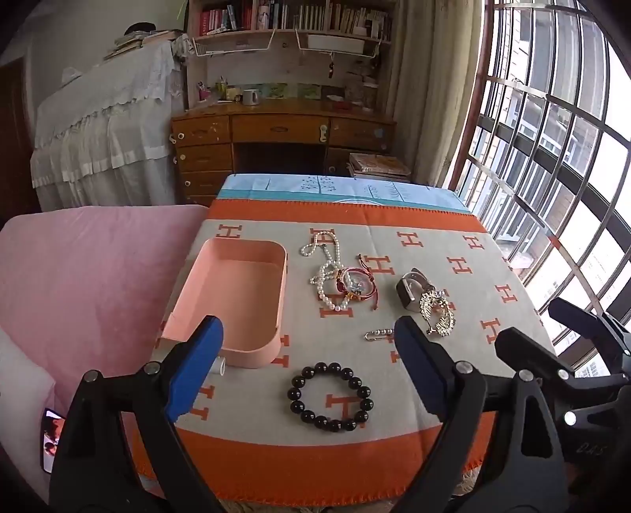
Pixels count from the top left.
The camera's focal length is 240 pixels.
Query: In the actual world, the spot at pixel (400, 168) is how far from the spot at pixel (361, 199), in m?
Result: 0.561
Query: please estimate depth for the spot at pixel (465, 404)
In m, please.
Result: 0.044
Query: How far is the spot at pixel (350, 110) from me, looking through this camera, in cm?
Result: 113.5
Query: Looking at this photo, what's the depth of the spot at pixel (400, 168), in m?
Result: 0.983
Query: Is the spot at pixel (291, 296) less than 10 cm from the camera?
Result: nope
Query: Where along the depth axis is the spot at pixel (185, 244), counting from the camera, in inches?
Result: 22.5
